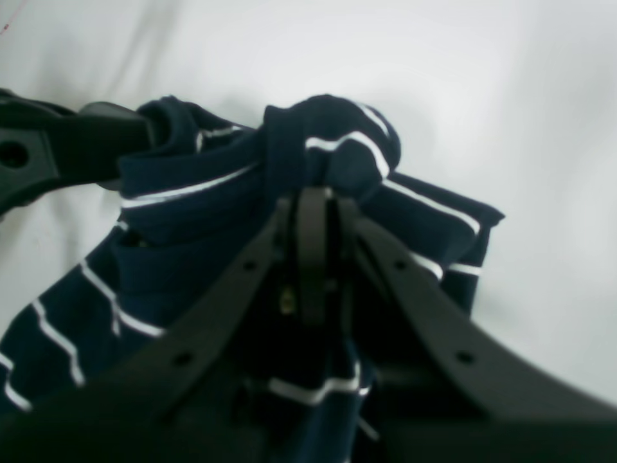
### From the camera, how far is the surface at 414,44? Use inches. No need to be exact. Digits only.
8

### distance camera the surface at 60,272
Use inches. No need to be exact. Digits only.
10

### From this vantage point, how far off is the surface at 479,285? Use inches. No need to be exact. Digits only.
6

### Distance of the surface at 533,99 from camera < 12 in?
Yes.

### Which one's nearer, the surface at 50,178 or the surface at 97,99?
surface at 50,178

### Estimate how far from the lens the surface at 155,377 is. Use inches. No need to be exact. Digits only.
2

